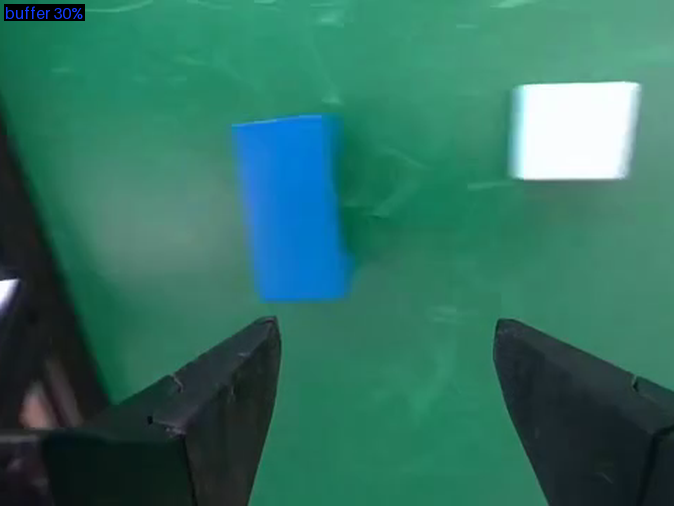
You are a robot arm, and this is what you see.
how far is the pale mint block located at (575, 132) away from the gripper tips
8.8 centimeters.
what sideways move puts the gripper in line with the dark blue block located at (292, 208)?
Left by 2.8 centimeters.
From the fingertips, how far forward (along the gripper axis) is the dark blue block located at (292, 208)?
4.4 centimeters.
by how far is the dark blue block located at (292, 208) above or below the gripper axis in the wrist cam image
Up by 2.1 centimeters.
